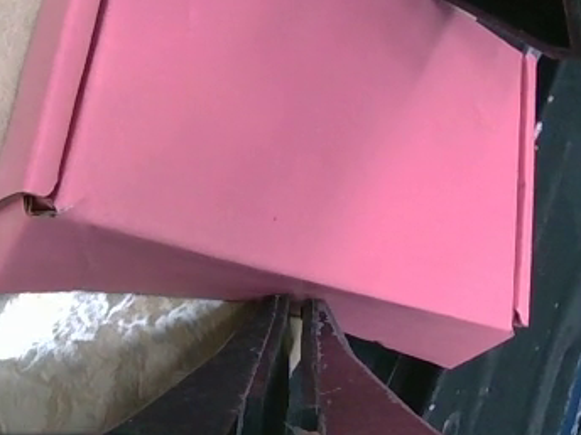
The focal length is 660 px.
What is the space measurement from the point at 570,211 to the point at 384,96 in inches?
4.50

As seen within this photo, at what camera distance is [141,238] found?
11.2 cm

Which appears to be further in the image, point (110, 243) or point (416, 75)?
point (416, 75)

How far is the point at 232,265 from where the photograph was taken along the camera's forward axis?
12.3 centimetres

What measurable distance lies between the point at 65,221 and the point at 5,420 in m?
0.04

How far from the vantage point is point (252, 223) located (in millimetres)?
124

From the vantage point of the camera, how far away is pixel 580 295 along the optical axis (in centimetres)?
22.4

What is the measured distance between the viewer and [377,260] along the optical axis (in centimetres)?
14.1

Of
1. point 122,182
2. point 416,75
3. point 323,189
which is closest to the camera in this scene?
point 122,182

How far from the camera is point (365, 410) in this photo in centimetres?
8.5

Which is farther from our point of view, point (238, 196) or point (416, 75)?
point (416, 75)

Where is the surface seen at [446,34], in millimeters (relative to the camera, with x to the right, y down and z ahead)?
(40, -47, 164)

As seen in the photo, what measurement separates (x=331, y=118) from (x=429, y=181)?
0.03 meters

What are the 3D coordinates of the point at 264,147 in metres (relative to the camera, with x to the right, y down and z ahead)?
(-0.005, -0.014, 0.128)

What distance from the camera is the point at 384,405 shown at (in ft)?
0.28

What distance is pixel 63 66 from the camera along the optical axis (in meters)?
0.11

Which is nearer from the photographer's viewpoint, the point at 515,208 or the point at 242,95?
the point at 242,95

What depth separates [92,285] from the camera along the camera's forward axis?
127 millimetres

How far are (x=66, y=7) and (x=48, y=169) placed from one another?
2.8 centimetres

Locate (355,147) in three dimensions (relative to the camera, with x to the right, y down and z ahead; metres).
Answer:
(0.014, -0.015, 0.141)

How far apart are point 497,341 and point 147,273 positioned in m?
0.09

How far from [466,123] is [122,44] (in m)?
0.09

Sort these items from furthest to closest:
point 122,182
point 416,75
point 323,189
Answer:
point 416,75 → point 323,189 → point 122,182
